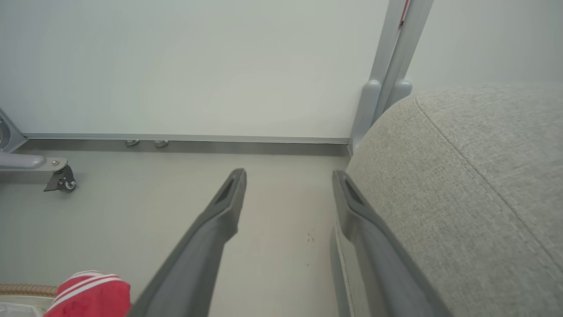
Could you estimate how far the grey seat seen at (x=475, y=185) is from the camera? Reply in plain English. Its depth is about 13.5 centimeters.
How far from the camera would you say the point at (x=162, y=134) is? Reply in plain English. I'd estimate 57.6 centimeters.
Order the point at (x=427, y=172) and the point at (x=338, y=17) by distance to the camera: which is closest? Reply in plain English. Closer: the point at (x=427, y=172)
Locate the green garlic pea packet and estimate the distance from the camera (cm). I'd need a view that shows the green garlic pea packet, and this one doesn't.
Judging from the image, how far is the point at (x=517, y=259) from the castor seen at (x=61, y=183)? Reply in plain English. Around 75.4 centimeters.
